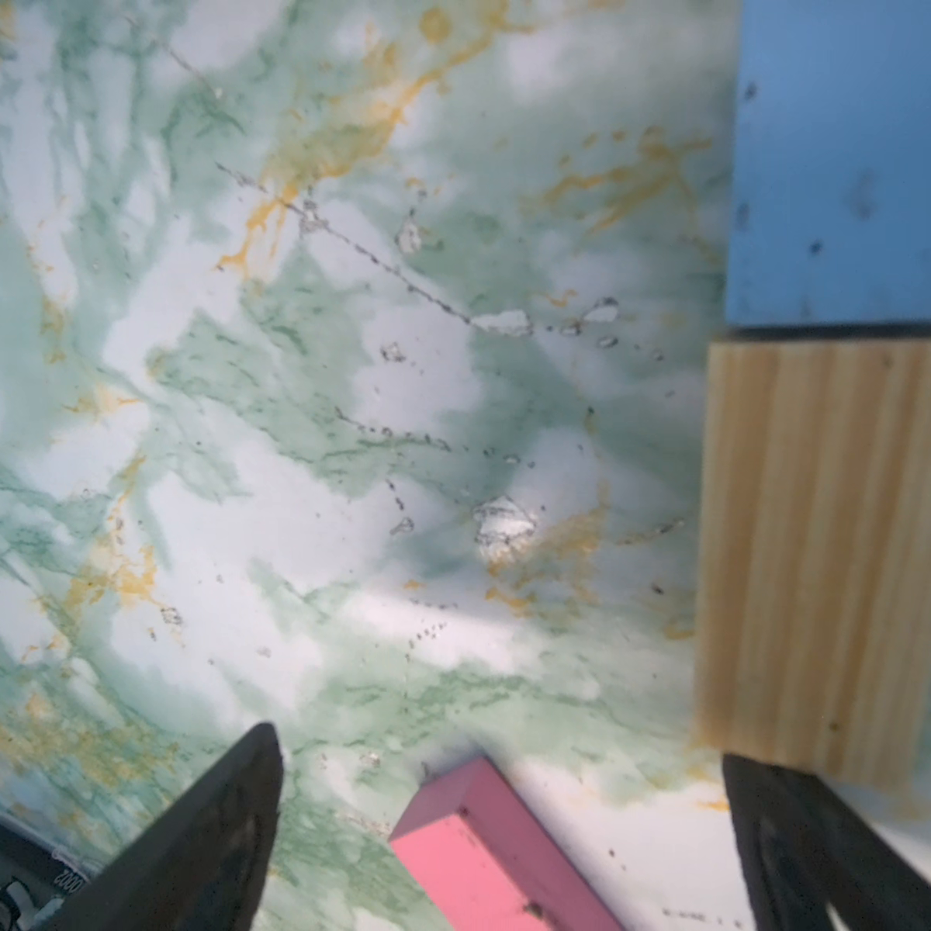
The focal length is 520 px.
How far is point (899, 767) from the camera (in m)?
0.072
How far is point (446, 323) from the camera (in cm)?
9.5
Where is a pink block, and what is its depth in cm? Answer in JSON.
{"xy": [472, 845], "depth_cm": 11.2}
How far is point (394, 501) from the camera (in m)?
0.112
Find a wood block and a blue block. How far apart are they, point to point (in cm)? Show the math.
Wood block: pixel (844, 424), depth: about 6.3 cm
Blue block: pixel (901, 102), depth: about 5.2 cm
Gap in the image plane: about 3.0 cm
Depth gap = 6.3 - 5.2 = 1.1 cm
Total distance = sqrt(gap in the image plane^2 + depth gap^2) = sqrt(3.0^2 + 1.1^2) = 3.2 cm
